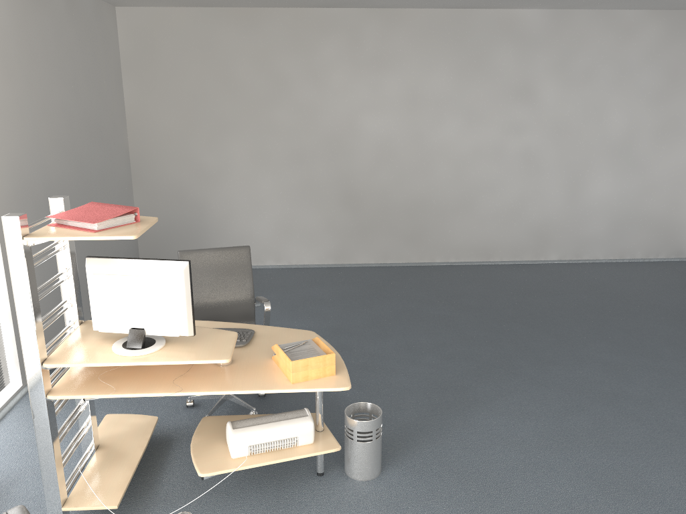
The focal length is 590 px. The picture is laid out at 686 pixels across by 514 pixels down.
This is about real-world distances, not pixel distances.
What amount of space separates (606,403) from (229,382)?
2.70m

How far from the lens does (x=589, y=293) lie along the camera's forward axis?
20.8 feet

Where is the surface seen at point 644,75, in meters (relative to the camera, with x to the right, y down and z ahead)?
(3.54, -2.13, 6.99)

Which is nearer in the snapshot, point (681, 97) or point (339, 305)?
point (339, 305)

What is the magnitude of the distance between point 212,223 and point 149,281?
4.47m

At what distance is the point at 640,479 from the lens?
10.7 ft

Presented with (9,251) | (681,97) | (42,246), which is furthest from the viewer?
(681,97)

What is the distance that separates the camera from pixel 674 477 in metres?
3.29

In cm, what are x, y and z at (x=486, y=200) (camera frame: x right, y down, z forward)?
(175, -69, 727)

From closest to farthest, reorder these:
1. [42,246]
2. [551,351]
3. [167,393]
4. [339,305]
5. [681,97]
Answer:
1. [167,393]
2. [42,246]
3. [551,351]
4. [339,305]
5. [681,97]

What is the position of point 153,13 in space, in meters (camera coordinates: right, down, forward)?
(-2.08, -2.67, 6.51)

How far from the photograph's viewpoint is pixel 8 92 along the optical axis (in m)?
4.12

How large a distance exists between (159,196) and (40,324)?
4.56 m

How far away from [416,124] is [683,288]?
3481mm

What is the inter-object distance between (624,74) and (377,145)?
3013mm

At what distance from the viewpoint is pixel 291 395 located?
4199mm

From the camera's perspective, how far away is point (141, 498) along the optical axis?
123 inches

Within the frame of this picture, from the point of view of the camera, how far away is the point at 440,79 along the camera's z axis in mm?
6867

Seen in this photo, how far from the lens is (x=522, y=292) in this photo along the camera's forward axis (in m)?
6.38

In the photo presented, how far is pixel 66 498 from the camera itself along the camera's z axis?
2.92 m

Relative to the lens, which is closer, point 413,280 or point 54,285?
point 54,285

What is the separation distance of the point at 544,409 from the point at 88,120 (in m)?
4.71

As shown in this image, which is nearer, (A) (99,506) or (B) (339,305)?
(A) (99,506)
